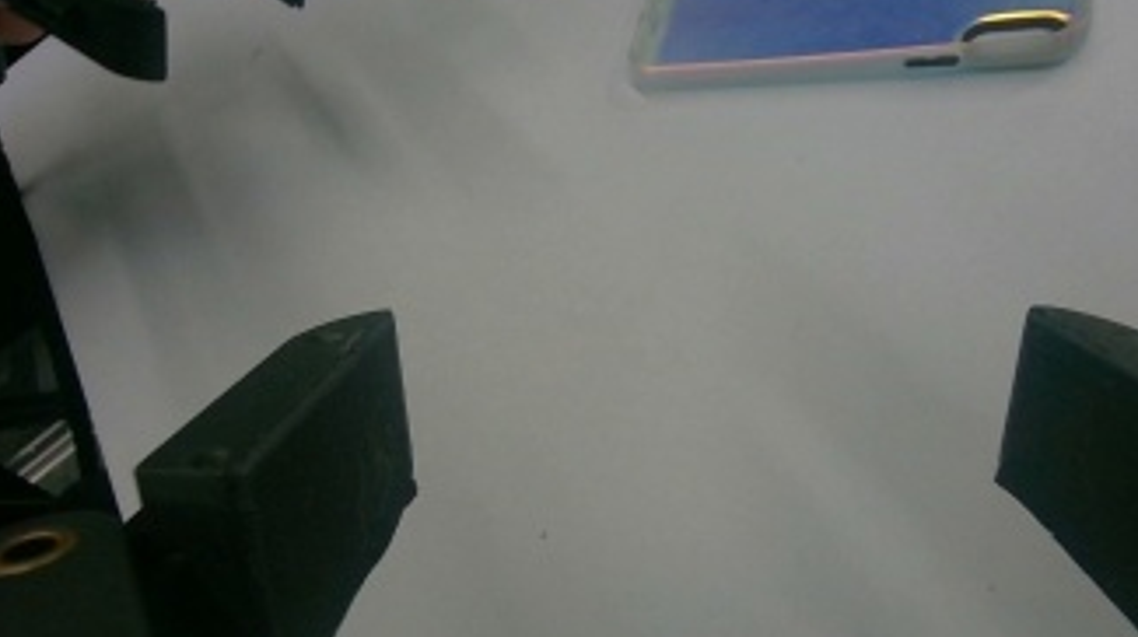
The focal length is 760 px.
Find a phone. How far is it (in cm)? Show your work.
Pixel: (761, 12)
Opposite edges: (642, 17), (1083, 17)
Span in the image = 1083 - 642 = 441 px
Real span ~ 14.9 cm
Distance = focal length * real span / span in the image = 760 * 14.9 / 441 = 25.7 cm
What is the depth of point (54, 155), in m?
0.381
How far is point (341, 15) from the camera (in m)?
0.357
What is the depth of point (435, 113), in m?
0.302
